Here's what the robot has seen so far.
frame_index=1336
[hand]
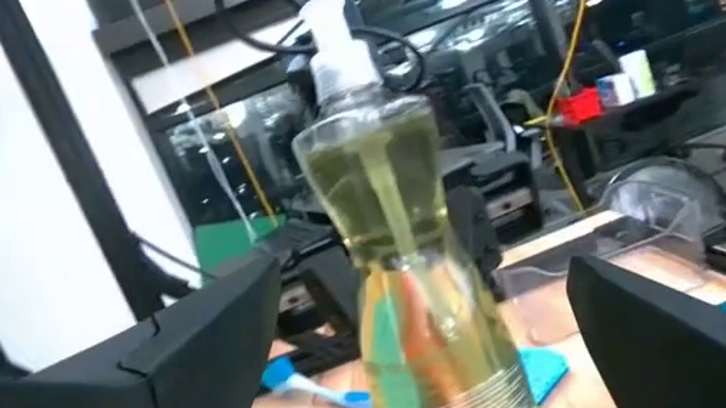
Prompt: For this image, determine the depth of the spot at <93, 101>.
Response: 3.21 m

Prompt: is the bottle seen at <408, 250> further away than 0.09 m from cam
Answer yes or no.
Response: yes

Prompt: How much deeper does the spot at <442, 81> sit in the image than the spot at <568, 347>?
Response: 3.13 m

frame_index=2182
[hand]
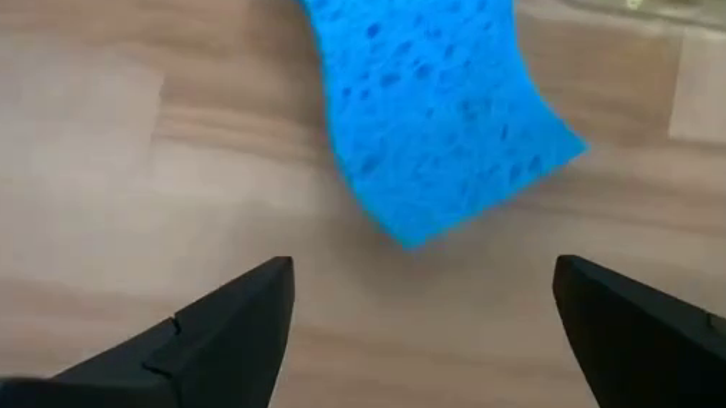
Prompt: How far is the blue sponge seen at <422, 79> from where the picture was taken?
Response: 0.14 m

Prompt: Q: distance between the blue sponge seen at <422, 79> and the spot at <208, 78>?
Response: 0.07 m

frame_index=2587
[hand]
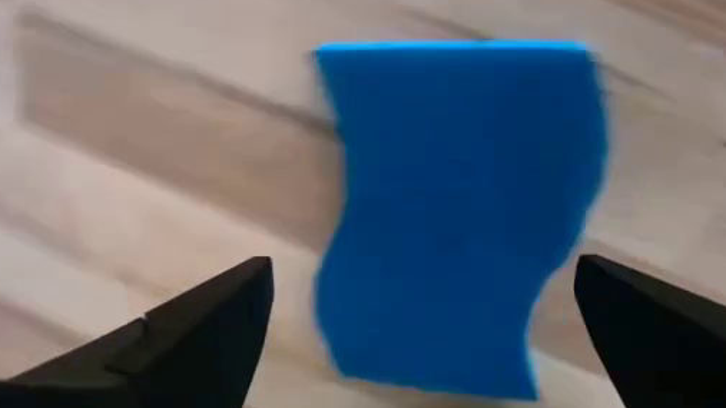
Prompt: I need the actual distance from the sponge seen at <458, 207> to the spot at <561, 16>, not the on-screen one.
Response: 0.06 m

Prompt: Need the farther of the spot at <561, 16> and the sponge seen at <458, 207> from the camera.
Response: the sponge seen at <458, 207>

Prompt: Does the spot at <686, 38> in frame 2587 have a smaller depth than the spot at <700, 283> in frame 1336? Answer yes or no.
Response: yes

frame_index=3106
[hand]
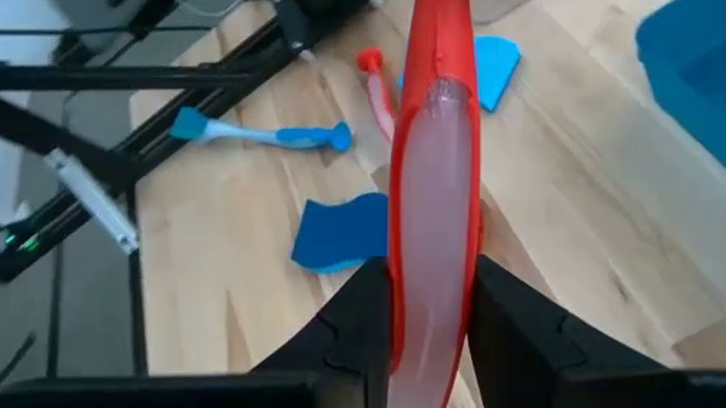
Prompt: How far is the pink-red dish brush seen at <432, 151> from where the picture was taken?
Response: 0.09 m

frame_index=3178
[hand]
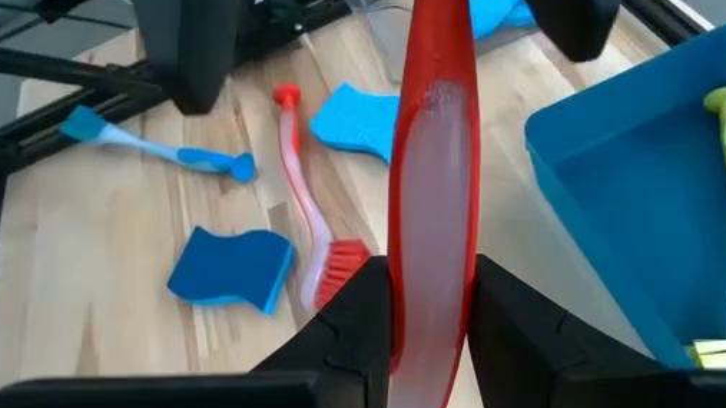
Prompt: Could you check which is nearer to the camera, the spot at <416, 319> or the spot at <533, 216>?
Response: the spot at <416, 319>

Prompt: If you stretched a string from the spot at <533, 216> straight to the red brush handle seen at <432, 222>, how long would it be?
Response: 0.31 m

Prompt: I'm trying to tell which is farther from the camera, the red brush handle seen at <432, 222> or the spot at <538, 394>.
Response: the red brush handle seen at <432, 222>

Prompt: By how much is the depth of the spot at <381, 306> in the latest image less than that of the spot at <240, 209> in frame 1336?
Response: 3.75 m

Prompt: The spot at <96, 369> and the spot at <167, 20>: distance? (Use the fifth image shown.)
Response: 0.45 m

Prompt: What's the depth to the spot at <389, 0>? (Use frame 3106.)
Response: 0.54 m

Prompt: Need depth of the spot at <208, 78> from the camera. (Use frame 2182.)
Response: 0.16 m

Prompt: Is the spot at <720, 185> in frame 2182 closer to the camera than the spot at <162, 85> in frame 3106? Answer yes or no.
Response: yes

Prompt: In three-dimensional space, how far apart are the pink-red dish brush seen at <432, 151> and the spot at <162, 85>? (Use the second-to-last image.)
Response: 0.55 m

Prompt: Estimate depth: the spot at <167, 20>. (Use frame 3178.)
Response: 0.07 m

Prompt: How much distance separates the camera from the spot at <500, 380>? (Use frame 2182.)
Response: 0.16 m

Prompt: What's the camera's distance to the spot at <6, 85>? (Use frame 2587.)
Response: 0.16 m

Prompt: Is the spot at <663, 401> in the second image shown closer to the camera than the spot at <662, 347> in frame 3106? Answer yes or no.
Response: yes

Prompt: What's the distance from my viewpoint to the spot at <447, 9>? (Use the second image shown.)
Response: 0.14 m

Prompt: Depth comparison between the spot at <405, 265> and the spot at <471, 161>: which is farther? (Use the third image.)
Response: the spot at <405, 265>

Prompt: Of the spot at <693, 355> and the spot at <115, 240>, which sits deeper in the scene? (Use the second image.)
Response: the spot at <115, 240>

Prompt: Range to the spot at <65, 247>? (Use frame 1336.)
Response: 2.51 m

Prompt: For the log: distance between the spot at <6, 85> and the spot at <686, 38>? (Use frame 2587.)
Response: 0.20 m

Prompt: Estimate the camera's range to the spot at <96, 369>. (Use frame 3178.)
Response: 0.42 m

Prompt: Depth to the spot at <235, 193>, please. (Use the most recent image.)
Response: 0.48 m

